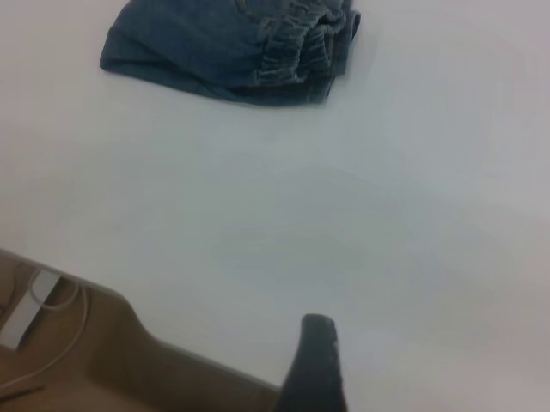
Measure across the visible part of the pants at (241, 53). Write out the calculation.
Actual size ≈ 29.3 cm
Opposite edges: (101, 53), (348, 53)
Size in pixels = 348 − 101 = 247 px
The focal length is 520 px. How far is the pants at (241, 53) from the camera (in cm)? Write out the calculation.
Distance = focal length × actual size ÷ size in pixels = 520 × 29.3 ÷ 247 = 61.7 cm
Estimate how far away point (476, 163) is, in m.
0.534
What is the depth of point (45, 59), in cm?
63.8
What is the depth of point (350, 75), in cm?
60.0
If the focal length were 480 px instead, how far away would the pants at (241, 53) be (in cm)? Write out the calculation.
Distance = focal length × actual size ÷ size in pixels = 480 × 29.3 ÷ 247 = 56.9 cm
